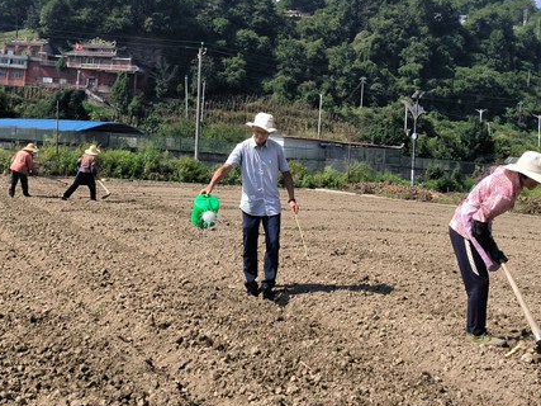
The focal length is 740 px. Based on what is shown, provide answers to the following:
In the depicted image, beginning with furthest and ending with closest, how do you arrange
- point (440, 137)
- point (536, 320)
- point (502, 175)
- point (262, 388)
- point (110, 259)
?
point (440, 137) > point (110, 259) > point (536, 320) > point (502, 175) > point (262, 388)

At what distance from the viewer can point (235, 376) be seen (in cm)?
481

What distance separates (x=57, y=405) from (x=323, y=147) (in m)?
42.4

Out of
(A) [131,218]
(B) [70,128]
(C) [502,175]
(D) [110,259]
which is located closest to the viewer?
(C) [502,175]

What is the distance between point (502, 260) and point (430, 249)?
592 centimetres

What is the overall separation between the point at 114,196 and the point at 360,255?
35.3ft

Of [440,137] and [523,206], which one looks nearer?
[523,206]

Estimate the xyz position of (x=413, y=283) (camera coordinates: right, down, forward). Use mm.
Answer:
(1533, 853, 7961)

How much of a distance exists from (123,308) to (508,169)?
3.34 meters

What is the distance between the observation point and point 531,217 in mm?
23540

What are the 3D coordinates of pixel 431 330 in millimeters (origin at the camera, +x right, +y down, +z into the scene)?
(1271, 997, 5902)

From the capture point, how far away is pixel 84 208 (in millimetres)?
15083

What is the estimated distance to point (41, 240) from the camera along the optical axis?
1020 cm

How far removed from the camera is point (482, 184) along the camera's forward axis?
559 centimetres

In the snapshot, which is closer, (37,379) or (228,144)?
(37,379)

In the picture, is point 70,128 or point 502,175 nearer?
point 502,175

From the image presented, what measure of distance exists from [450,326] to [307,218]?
10.6 meters

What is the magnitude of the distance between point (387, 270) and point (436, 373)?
150 inches

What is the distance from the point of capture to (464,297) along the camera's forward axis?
7.25 m

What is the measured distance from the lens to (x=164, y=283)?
7.43 meters

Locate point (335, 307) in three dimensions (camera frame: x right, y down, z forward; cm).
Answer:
(57, 91, 658)

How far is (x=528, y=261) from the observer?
1070 cm

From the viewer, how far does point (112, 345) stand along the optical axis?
17.8 feet
